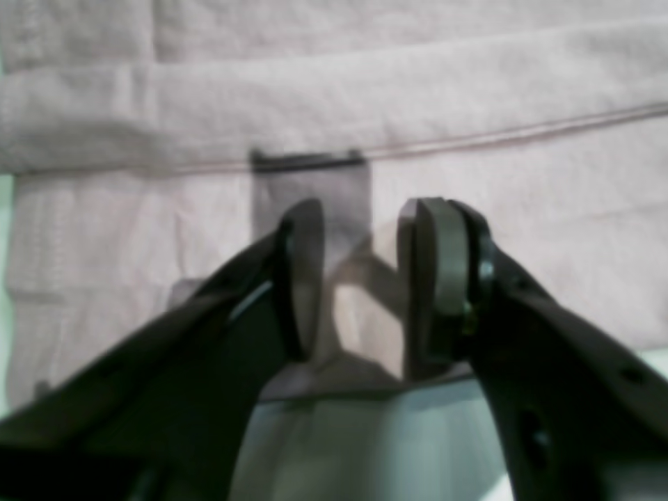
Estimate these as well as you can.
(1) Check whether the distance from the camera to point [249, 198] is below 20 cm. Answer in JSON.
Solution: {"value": true}
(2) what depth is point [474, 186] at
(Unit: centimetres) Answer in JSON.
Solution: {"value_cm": 12.2}
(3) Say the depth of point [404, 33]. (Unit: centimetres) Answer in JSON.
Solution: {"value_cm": 13.2}
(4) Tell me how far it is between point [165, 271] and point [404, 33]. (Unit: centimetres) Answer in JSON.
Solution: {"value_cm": 11.4}
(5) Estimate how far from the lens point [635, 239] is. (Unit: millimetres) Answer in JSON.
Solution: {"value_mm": 113}
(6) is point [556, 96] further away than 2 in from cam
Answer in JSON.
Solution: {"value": true}
